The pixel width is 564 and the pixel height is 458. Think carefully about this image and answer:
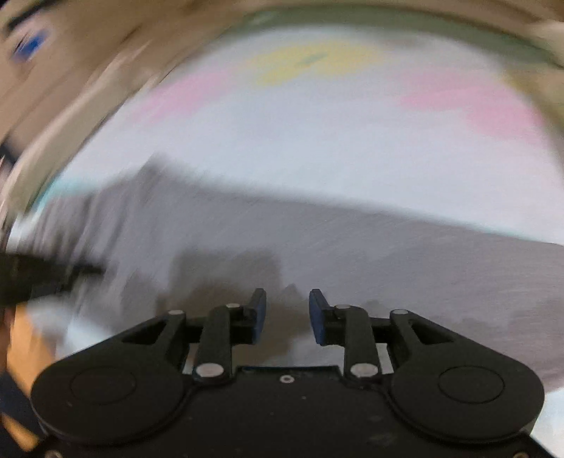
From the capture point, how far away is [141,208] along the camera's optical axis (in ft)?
0.894

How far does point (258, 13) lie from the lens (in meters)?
0.872

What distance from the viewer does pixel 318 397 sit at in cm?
4.9

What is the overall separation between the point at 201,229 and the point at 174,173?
0.384ft

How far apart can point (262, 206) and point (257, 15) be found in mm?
1176

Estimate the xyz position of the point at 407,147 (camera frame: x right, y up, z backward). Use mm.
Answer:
(149, 109, -291)

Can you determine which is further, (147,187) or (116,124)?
(116,124)

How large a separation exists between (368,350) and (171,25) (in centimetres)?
133.9

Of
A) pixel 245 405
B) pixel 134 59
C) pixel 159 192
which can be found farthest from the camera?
pixel 134 59

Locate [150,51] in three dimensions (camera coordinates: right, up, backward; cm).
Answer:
(-50.5, 67.2, -68.5)

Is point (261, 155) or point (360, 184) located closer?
point (360, 184)

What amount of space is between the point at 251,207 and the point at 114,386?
20.9 centimetres

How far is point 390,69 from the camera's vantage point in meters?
0.426

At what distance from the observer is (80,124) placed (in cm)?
51.3

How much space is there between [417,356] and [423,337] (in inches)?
0.72

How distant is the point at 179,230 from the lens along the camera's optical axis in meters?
0.241

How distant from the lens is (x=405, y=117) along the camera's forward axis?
1.081ft

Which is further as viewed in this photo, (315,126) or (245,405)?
(315,126)

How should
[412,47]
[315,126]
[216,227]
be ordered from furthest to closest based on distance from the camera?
[412,47] > [315,126] > [216,227]

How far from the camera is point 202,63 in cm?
62.7

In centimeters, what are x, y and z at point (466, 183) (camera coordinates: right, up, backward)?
(20.3, 5.9, -24.5)

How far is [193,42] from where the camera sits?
0.760 meters

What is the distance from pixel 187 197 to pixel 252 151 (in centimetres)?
11.3
